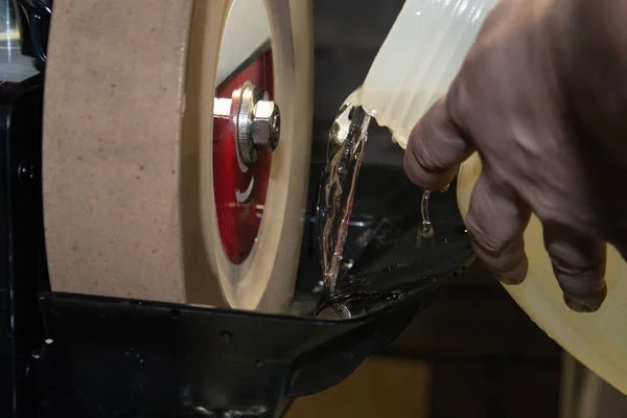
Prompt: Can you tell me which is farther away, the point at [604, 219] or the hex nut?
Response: The hex nut

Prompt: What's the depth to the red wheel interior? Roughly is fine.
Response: About 436 millimeters

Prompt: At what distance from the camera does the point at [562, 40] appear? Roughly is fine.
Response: About 290 millimeters

